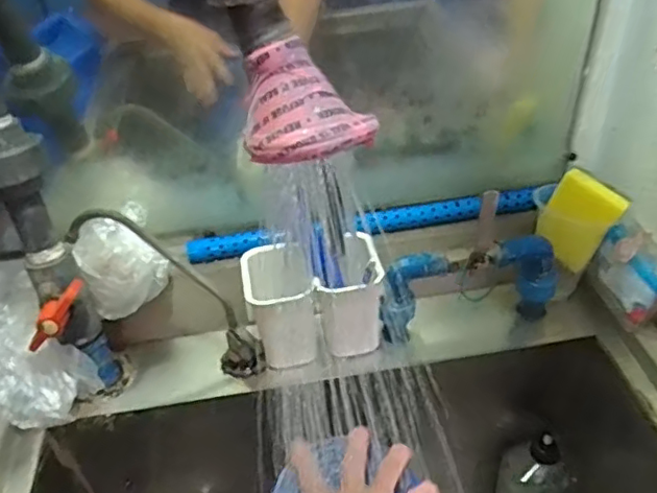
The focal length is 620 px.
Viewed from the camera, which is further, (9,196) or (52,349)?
(52,349)

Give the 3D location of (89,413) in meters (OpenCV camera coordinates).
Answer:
(-0.263, 0.183, 0.679)

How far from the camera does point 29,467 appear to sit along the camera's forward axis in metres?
0.624

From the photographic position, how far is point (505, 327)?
0.732m

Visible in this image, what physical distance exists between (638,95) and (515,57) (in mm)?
427

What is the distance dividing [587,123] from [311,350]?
43.0cm

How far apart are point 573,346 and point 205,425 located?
623mm

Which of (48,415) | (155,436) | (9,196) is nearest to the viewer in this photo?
(9,196)

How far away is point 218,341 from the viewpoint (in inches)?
29.43

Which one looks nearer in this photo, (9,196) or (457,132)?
(9,196)

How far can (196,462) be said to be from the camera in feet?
3.452

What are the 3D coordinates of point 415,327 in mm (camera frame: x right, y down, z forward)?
(104, 96, 734)

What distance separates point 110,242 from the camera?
66.1 centimetres

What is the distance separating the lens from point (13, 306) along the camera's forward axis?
0.690m

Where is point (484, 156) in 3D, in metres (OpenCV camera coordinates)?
(0.191, -0.110, 0.756)

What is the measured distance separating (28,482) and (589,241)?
636mm

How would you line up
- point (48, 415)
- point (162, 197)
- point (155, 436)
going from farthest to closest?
1. point (155, 436)
2. point (162, 197)
3. point (48, 415)

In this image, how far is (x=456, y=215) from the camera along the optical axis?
0.757 metres

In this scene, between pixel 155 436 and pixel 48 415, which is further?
pixel 155 436

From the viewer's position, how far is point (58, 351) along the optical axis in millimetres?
658

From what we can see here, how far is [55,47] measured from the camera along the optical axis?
156.5 cm

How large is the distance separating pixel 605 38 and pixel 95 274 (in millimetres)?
620

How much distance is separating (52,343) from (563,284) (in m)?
0.578
